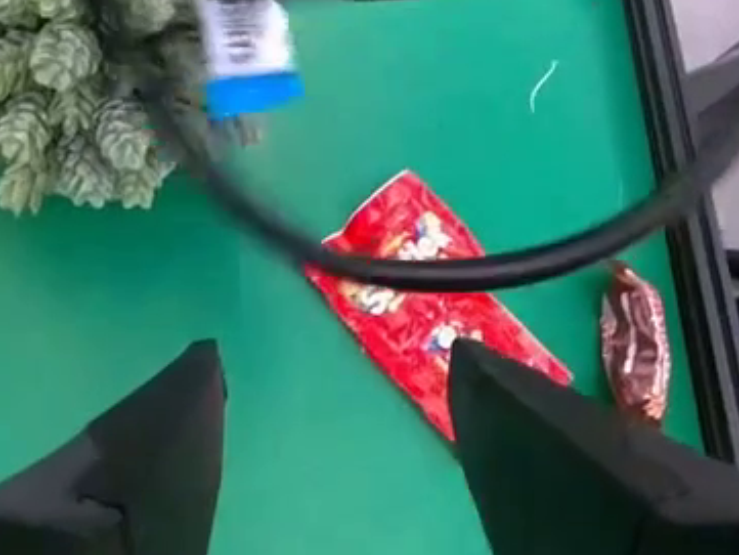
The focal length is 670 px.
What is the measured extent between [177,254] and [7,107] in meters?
0.119

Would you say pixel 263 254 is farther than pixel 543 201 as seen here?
No

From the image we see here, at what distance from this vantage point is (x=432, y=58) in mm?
398

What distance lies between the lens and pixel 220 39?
0.222 m

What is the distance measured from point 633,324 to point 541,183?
9.2cm

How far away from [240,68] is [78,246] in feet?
0.446

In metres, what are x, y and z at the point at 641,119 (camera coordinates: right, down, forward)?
(0.163, -0.096, 0.429)

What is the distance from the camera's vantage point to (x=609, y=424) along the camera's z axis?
0.078 m

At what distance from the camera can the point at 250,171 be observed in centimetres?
34.2

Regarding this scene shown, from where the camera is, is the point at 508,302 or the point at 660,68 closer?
the point at 508,302

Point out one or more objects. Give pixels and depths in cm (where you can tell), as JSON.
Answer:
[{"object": "dark brown bar", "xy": [633, 338], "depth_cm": 35.6}, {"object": "red packet", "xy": [432, 302]}]

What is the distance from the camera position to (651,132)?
0.426 m

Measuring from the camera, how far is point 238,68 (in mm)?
226

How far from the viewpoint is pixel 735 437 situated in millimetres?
371

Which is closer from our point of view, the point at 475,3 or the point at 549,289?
the point at 549,289

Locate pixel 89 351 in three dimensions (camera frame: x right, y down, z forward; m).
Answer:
(-0.130, 0.034, 0.292)

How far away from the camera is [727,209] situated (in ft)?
4.749

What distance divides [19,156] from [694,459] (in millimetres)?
218
